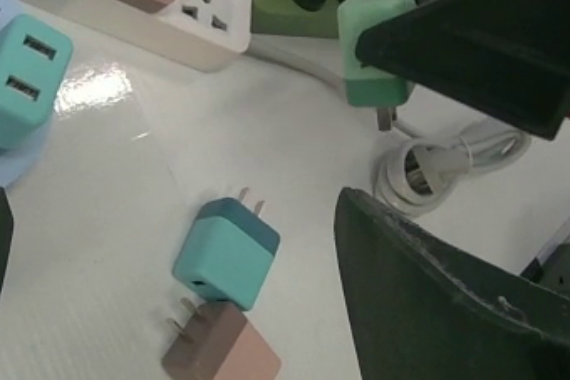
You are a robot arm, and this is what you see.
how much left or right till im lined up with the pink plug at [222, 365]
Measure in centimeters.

1.8 cm right

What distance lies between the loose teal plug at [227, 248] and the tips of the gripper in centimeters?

18.2 cm

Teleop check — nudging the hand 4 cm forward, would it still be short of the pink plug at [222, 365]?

No

